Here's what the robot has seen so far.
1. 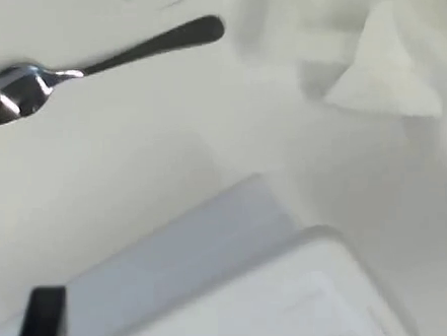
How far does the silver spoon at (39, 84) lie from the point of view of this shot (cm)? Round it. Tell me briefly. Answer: Maybe 49cm.
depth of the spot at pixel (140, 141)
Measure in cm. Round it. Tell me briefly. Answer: It's about 53cm away.
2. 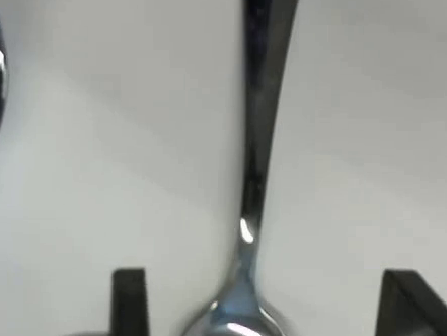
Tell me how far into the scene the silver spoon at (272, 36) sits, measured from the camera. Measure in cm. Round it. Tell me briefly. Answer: It's roughly 20cm from the lens.
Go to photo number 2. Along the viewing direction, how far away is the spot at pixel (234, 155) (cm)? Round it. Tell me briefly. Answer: About 21cm from the camera.
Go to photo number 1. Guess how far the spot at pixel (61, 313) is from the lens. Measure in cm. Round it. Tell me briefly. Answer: 14cm from the camera.
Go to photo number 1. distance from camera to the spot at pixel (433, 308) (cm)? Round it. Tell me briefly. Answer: The depth is 68cm.
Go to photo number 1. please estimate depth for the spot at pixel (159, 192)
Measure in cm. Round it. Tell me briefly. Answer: Depth: 56cm.
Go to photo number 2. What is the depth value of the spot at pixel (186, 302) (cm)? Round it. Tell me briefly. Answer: Depth: 22cm.
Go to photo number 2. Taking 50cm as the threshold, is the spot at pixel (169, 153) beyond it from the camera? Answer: nope
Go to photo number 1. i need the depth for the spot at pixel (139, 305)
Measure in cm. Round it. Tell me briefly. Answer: Depth: 62cm.
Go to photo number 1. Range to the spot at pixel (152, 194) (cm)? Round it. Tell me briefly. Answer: That's 56cm.
